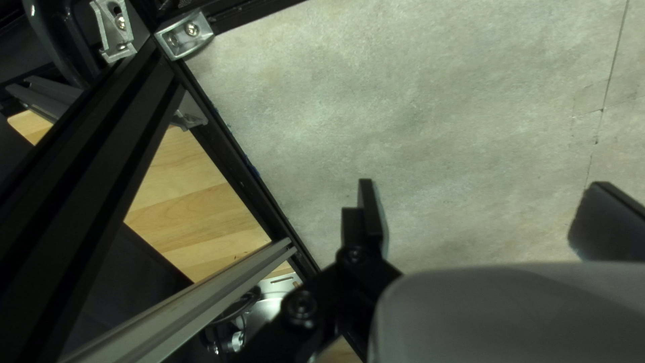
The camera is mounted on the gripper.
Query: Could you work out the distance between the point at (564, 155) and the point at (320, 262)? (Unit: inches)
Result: 11.2
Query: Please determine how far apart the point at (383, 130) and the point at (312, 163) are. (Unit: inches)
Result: 2.8
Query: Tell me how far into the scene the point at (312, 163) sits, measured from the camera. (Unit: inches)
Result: 13.1
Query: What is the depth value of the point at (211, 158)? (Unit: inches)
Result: 11.7
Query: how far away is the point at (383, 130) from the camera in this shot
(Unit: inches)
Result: 12.3
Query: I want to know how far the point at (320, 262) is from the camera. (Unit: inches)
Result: 17.5
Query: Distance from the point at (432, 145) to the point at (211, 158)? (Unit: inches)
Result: 7.7
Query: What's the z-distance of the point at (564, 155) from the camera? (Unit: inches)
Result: 13.6
